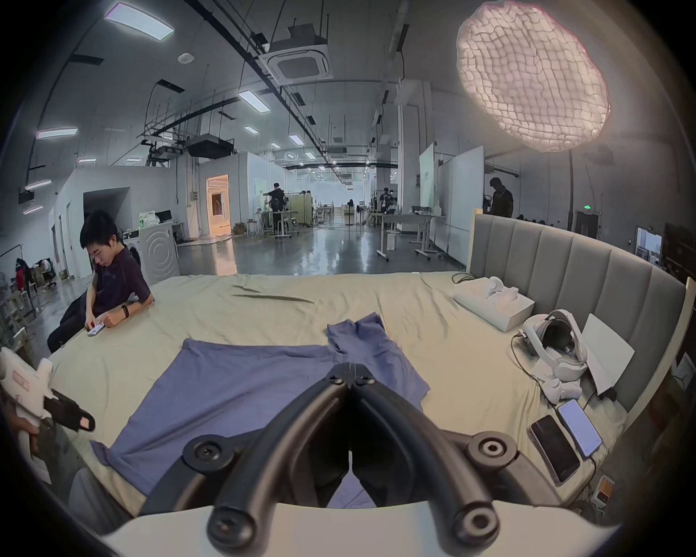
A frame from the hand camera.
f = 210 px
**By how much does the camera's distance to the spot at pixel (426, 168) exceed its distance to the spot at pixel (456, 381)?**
Roughly 335 cm.

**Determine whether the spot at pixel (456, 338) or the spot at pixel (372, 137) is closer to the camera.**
That's the spot at pixel (456, 338).

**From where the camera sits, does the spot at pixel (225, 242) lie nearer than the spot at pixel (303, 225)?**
Yes

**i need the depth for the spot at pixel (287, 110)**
I'd estimate 497 cm.

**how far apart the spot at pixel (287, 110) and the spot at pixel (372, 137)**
Around 312 cm.

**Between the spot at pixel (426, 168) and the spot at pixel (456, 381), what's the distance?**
They're about 443 cm apart.

